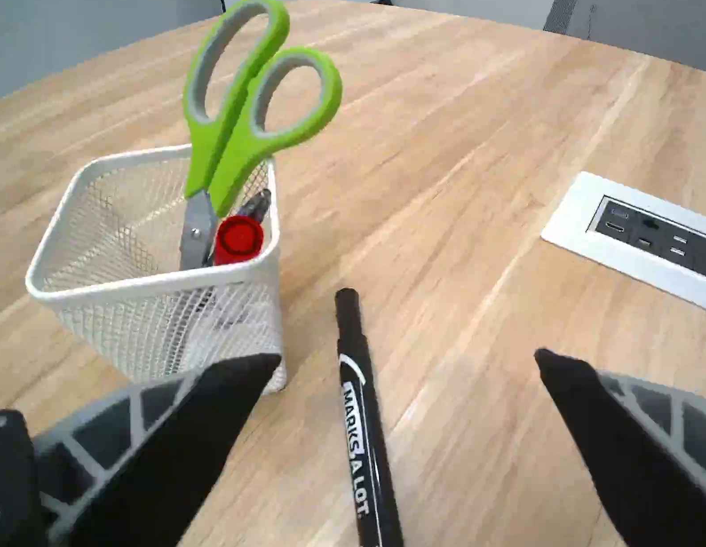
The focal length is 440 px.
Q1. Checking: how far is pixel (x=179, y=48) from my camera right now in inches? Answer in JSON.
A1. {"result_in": 27.0}

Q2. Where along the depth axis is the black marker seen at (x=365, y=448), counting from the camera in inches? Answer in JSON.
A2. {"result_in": 7.9}

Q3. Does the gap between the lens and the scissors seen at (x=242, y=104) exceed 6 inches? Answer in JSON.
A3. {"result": true}

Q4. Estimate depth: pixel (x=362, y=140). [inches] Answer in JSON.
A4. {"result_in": 17.1}

